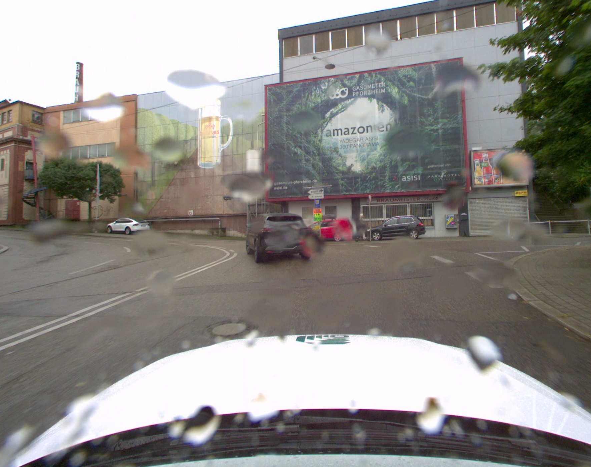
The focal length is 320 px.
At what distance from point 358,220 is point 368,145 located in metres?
6.54

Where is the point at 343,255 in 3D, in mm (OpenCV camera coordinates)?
(1800, 765, 11730)

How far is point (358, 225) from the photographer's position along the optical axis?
22.3 m

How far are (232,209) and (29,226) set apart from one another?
25419 mm

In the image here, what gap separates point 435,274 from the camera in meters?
7.54

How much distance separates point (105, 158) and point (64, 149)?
7.29m

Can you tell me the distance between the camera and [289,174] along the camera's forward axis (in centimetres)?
2672

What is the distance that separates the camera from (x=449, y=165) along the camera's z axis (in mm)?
22739

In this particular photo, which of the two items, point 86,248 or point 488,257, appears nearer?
point 488,257

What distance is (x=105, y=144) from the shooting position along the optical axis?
43.7m

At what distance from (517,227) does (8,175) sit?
191 feet

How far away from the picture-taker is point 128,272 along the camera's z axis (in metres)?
9.72

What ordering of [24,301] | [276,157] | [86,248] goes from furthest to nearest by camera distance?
[276,157] → [86,248] → [24,301]

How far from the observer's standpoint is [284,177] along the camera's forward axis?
2688 cm

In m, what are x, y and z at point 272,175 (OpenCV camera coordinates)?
(-1.81, -4.84, 27.20)

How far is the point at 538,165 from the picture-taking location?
874 centimetres

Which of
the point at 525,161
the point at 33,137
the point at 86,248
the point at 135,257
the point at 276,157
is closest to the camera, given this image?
the point at 525,161

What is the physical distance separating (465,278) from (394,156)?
18.8 meters

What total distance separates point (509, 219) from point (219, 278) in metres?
22.8

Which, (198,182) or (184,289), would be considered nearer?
(184,289)

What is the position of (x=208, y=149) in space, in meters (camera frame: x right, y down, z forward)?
(-10.22, -9.99, 39.07)

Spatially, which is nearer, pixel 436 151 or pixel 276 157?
pixel 436 151

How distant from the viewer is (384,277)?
739 centimetres
